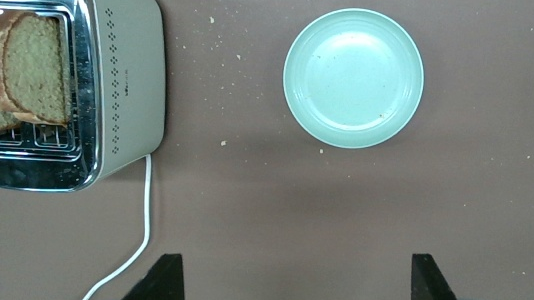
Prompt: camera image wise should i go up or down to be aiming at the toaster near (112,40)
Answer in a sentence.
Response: That's a move up.

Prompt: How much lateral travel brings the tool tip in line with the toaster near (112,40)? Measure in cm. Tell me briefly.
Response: For the toaster near (112,40): 22.5 cm left.

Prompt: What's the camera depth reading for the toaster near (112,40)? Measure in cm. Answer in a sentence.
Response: That's 43.0 cm.

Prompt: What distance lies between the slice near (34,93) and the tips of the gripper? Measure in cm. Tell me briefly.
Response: approx 35.6 cm

